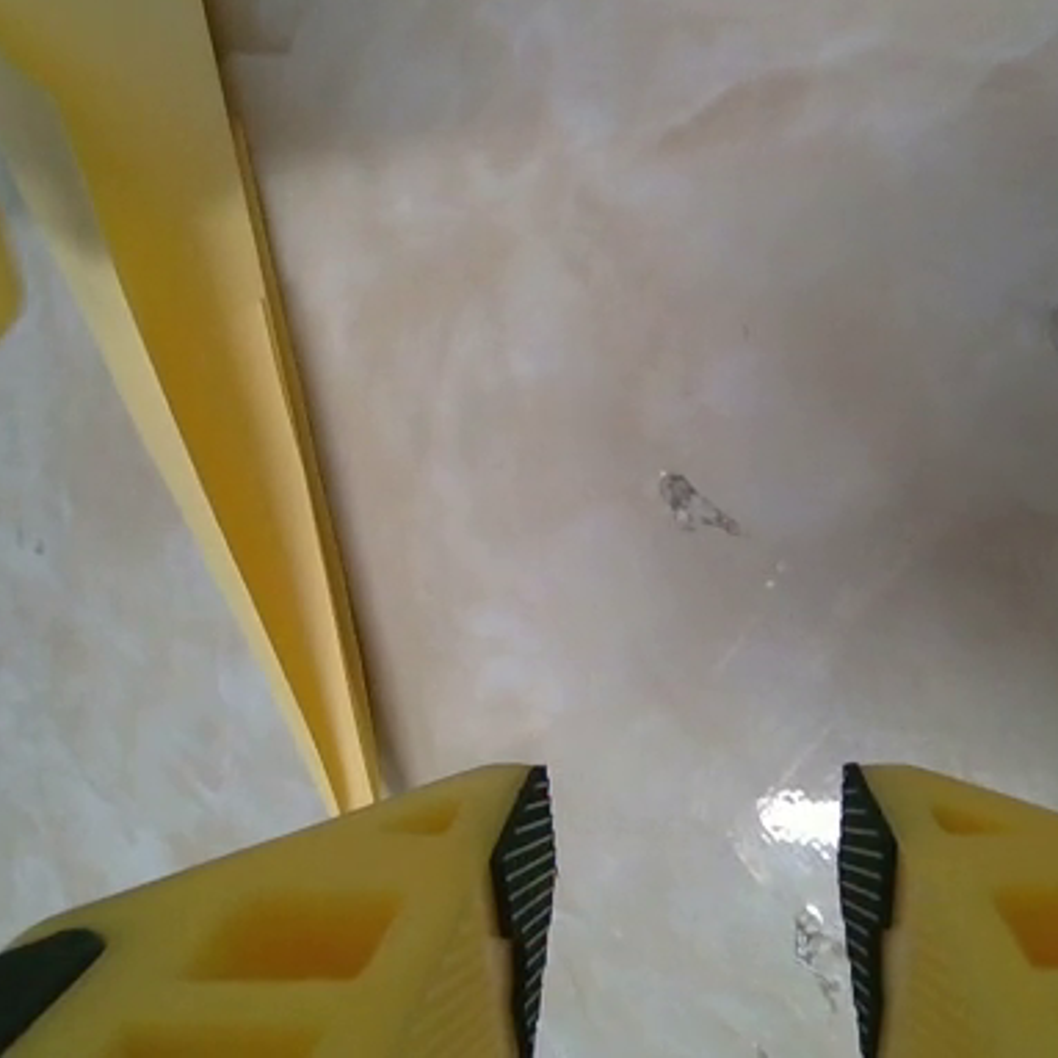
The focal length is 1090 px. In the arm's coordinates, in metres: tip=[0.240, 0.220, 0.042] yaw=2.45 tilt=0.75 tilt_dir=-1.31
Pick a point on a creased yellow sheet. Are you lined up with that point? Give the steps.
Creased yellow sheet: pixel (67, 15)
Spot straight below the gripper: (882, 714)
Gap right in the picture ≈ -0.169 m
Gap up in the picture ≈ 0.107 m
Picture right, in the arm's axes = (cos(yaw), sin(yaw)) = (cos(2.45), sin(2.45)) = (-0.770, 0.638)
Picture up, in the arm's axes = (-sin(yaw), cos(yaw)) = (-0.638, -0.770)
Move = gap right × picture right + gap up × picture up = -0.169 × (-0.770, 0.638) + 0.107 × (-0.638, -0.770) = (0.062, -0.190) m
Goal = tip + move = (0.240, 0.220) + (0.062, -0.190) = (0.302, 0.030) m
Length of the move = √(0.062² + (-0.190)²) = 0.200 m
Lined up (within 0.02 m)? 0.200 ≥ 0.02, so no
